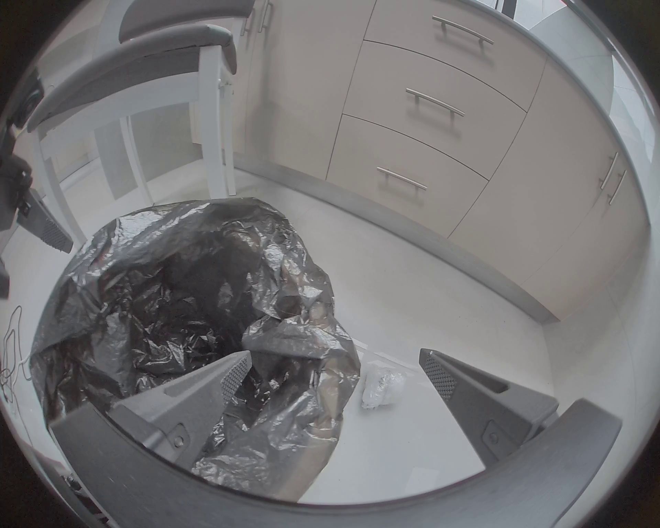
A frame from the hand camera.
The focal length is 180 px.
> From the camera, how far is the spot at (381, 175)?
48.7 cm.
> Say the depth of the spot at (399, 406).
27.3 cm.
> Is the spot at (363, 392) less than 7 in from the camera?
No.
